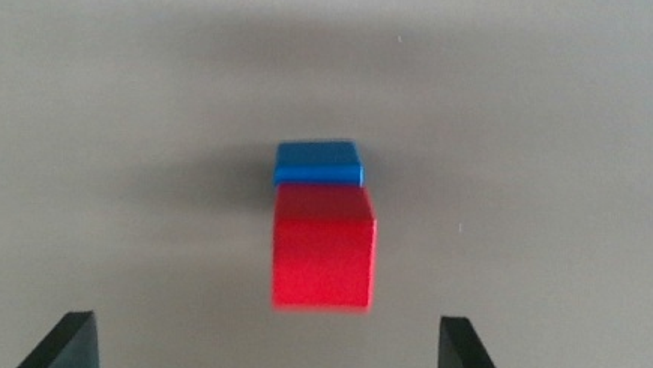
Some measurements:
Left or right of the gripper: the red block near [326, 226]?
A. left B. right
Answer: B. right
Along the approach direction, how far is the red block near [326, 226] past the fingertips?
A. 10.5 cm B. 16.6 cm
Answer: A. 10.5 cm
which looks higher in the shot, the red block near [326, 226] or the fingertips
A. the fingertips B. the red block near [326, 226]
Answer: B. the red block near [326, 226]
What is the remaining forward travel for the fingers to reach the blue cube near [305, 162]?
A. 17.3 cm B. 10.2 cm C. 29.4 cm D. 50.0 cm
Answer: A. 17.3 cm
